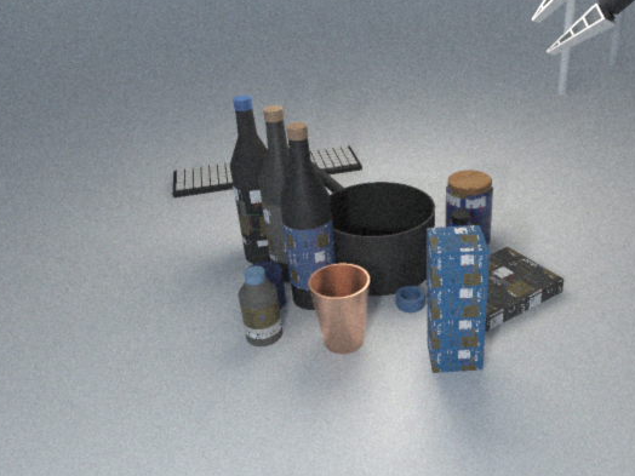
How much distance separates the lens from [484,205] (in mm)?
1070

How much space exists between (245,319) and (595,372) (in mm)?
501

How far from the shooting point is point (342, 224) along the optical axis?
3.786ft

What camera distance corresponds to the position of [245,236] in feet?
3.700

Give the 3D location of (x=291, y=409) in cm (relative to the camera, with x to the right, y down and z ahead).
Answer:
(-3.3, 22.6, 83.2)

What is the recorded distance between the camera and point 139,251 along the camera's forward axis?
122.8cm

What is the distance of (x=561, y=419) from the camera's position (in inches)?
30.19

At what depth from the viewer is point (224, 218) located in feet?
4.307

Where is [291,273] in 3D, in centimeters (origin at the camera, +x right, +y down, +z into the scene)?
(-4.1, 5.6, 99.9)

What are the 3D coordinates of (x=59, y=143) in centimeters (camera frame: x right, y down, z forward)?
(-70.9, -26.2, 178.2)

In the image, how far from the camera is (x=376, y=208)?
3.813 feet

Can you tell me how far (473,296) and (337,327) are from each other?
20.1 centimetres

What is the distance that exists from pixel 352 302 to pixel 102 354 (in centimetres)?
39.6

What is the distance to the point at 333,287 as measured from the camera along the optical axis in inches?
36.78

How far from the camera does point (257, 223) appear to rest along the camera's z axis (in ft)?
3.611
